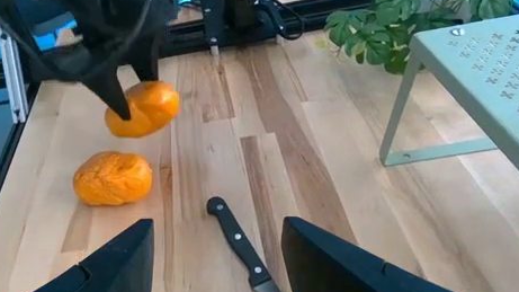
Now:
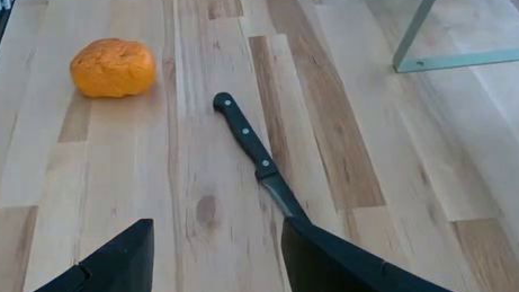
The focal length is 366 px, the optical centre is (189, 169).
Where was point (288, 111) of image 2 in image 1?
[280, 211]
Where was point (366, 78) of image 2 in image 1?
[354, 173]
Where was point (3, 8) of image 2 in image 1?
[19, 121]
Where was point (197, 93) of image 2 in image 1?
[192, 197]
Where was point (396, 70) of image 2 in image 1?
[383, 163]
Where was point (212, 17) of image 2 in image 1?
[205, 120]
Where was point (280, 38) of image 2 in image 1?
[270, 138]
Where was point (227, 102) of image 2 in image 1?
[220, 206]
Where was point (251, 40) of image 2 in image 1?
[242, 140]
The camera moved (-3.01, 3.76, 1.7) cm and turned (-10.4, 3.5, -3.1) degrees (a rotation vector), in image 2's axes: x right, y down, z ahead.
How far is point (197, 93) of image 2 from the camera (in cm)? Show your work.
In image 1: (192, 197)
Lens distortion: small
With the camera's turn undone = (192, 197) rotated by (10.4, -3.5, 3.1) degrees = (170, 130)
Disparity in y = 130 − 93 = 37 px
Pixels from centre = 130 − 169 = -39 px
Depth = (focal length × move down − pixels from centre × move ahead) / disparity = (366 × 3.76 − (-39) × 1.7) / 37 = (1376.16 − (-66.3)) / 37 = 1442.46 / 37 = 39.0 cm
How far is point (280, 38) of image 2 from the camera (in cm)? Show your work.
In image 1: (270, 138)
Lens distortion: small
With the camera's turn undone = (270, 138) rotated by (10.4, -3.5, 3.1) degrees = (252, 74)
Disparity in y = 74 − 38 = 36 px
Pixels from centre = 74 − 169 = -95 px
Depth = (focal length × move down − pixels from centre × move ahead) / disparity = (366 × 3.76 − (-95) × 1.7) / 36 = (1376.16 − (-161.5)) / 36 = 1537.66 / 36 = 42.7 cm
